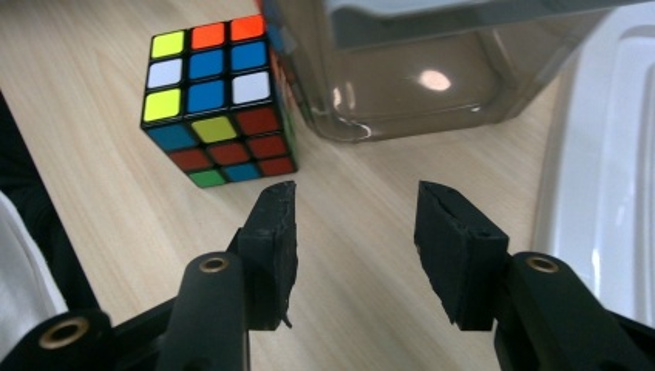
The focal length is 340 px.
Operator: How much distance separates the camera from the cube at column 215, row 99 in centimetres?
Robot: I'd say 13.4 cm.
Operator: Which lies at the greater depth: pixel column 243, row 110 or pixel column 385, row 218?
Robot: I'd go with pixel column 385, row 218.
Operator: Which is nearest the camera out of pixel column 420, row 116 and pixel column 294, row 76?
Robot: Pixel column 294, row 76 is nearer.
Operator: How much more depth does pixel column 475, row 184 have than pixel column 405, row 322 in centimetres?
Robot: By about 2.4 cm.
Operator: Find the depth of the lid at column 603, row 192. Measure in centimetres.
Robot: Roughly 15.1 cm from the viewpoint.
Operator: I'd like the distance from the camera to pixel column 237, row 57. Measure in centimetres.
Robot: Somewhere near 14.4 cm.
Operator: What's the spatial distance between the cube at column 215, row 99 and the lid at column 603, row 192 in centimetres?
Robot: Straight line: 17.4 cm.
